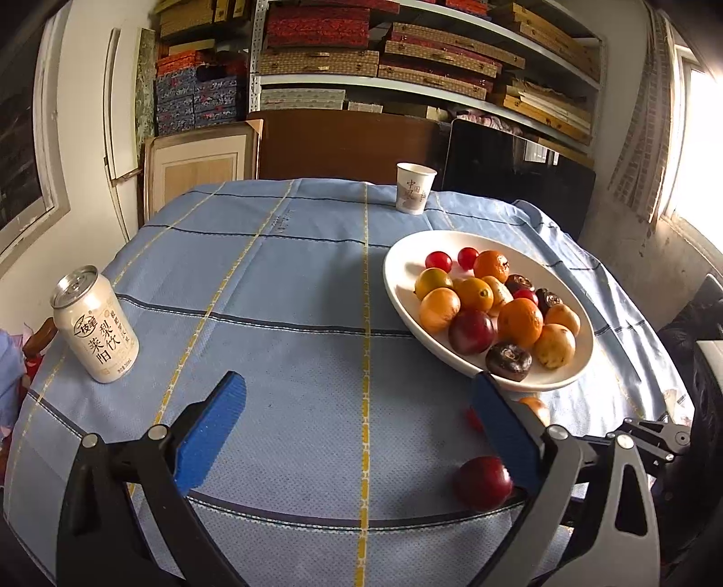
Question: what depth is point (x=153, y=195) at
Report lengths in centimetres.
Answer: 105.5 centimeters.

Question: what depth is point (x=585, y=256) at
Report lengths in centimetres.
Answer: 44.2 centimeters.

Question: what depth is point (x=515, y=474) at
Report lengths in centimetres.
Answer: 6.5 centimeters.

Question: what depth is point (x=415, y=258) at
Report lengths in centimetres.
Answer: 32.2 centimeters.

